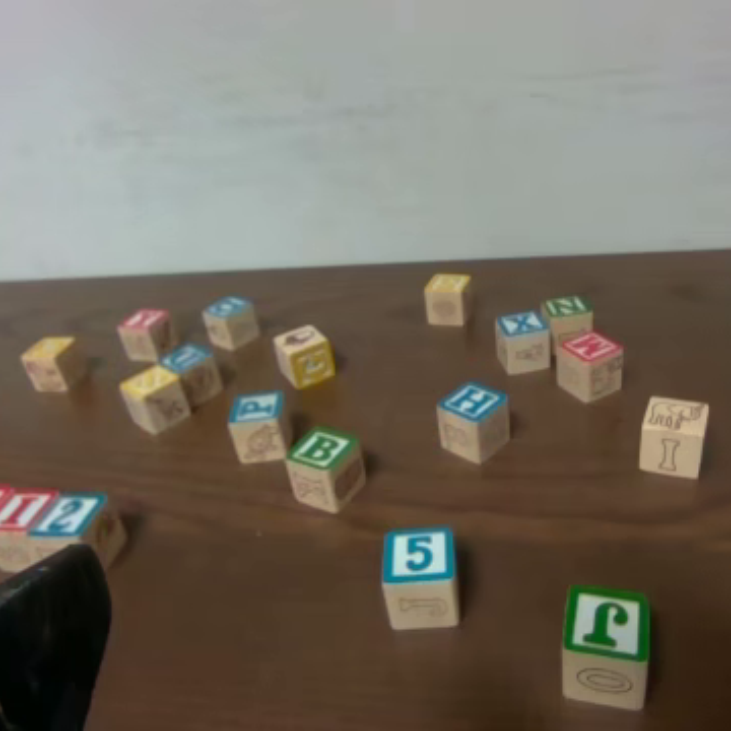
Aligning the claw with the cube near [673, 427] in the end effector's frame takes 12 centimeters to the right and 10 centimeters down.
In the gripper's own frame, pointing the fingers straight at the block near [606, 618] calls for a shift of 7 centimeters to the right and 11 centimeters down.
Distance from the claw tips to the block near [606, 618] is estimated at 17 centimeters.
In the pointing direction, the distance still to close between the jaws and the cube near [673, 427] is 22 centimeters.
